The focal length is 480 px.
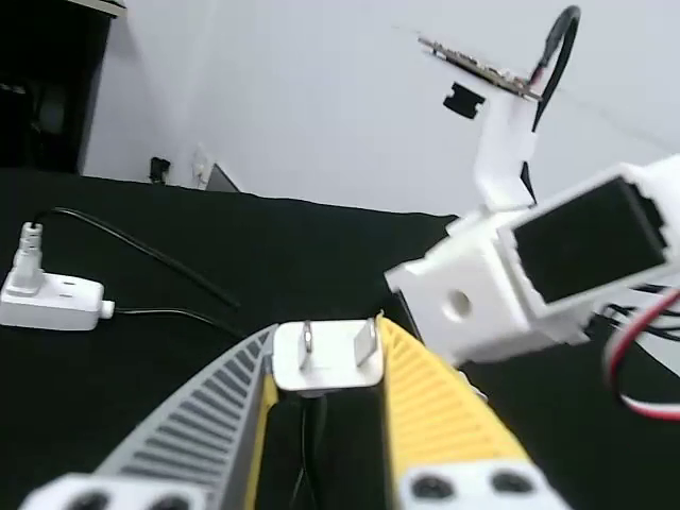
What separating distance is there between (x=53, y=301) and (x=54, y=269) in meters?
0.056

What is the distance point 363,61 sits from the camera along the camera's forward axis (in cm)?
94.5

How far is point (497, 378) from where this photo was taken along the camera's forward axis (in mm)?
415

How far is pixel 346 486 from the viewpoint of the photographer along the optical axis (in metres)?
0.264

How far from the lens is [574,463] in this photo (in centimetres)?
35.9

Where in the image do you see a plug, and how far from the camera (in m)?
(323, 367), 0.106 m

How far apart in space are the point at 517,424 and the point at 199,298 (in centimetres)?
26.0

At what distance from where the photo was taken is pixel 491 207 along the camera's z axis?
17.7 centimetres

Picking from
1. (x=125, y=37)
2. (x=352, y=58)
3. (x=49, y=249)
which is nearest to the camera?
(x=49, y=249)

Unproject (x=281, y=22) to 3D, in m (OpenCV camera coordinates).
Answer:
(-0.109, -0.524, 1.124)

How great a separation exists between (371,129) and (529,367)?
59.9 cm

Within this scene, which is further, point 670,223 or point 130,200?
point 130,200

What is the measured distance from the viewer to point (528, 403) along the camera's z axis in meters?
0.403

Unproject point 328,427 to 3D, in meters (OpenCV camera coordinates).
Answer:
(0.000, 0.108, 0.294)

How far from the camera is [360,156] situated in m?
0.954

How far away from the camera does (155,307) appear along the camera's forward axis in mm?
326

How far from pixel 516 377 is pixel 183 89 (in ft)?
4.337

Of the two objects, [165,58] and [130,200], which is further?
[165,58]
